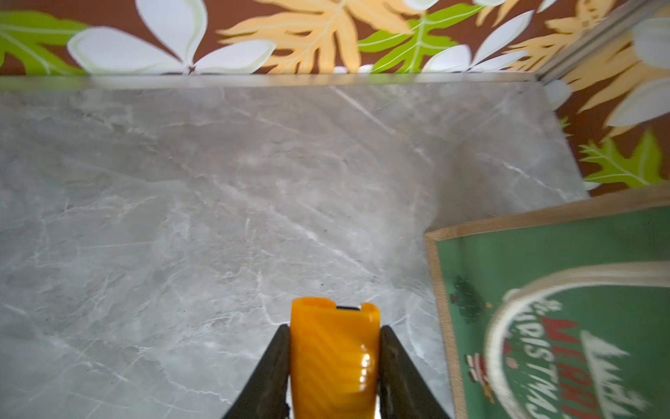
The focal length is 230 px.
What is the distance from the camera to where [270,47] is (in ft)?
1.059

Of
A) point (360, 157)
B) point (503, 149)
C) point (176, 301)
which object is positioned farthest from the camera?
point (503, 149)

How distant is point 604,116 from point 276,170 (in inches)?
26.11

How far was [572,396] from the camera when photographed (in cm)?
19.5

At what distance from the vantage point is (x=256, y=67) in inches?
13.60

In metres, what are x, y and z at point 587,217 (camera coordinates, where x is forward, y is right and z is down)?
(0.185, 0.201, 0.007)

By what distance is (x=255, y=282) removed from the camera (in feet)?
0.880

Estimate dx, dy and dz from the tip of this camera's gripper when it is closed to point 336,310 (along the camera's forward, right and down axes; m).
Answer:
(-0.012, 0.001, -0.016)

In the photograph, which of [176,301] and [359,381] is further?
[176,301]

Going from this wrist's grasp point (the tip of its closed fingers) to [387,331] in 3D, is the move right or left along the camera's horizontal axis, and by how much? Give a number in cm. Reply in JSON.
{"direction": "right", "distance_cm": 2.0}

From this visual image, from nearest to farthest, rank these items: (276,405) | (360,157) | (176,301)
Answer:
(276,405), (176,301), (360,157)

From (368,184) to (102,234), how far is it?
12.25 inches

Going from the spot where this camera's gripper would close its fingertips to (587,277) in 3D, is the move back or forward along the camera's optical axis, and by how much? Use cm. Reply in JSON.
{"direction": "forward", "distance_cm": 6.6}

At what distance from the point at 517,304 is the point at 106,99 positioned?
0.466m

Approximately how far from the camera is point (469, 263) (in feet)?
0.969

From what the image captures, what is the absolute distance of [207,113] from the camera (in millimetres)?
300

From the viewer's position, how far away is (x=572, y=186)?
46.2 cm

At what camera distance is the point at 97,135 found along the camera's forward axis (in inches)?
10.28

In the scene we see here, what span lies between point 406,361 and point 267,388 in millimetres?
41

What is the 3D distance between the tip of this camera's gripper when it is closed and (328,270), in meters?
0.200

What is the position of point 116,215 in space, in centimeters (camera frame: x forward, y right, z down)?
(24.9, -23.1, 0.9)

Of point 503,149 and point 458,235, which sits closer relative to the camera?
point 458,235

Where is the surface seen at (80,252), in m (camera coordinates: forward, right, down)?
(0.234, -0.253, 0.043)

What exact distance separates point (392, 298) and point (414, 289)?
0.119 feet

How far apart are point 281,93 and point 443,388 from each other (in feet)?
1.410

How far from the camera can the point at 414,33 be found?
0.358 metres

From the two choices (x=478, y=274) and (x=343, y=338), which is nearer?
(x=343, y=338)
